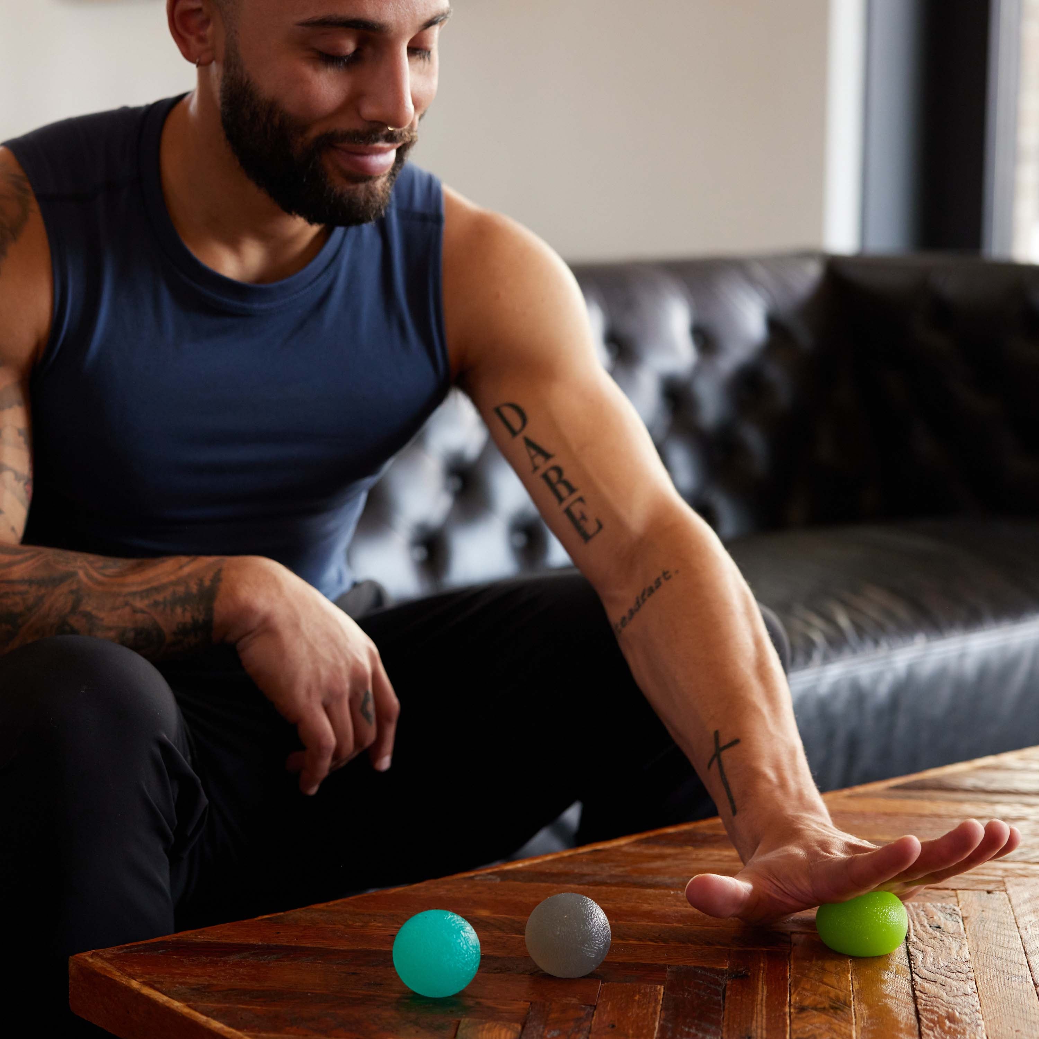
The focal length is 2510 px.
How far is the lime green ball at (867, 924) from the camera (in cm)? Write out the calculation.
Endpoints: (816, 923), (908, 923)
Physical size: about 5.4 cm
Size in the image = 908 - 816 = 92 px
Depth = focal length * physical size / size in the image = 2510 * 5.4 / 92 = 147.3 cm
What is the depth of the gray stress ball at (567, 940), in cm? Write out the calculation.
Endpoints: (525, 935), (611, 935)
Physical size: about 5.0 cm
Size in the image = 611 - 525 = 86 px
Depth = focal length * physical size / size in the image = 2510 * 5.0 / 86 = 145.9 cm
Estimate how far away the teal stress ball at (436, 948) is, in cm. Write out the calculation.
Endpoints: (392, 953), (480, 953)
Physical size: about 5.0 cm
Size in the image = 480 - 392 = 88 px
Depth = focal length * physical size / size in the image = 2510 * 5.0 / 88 = 142.6 cm
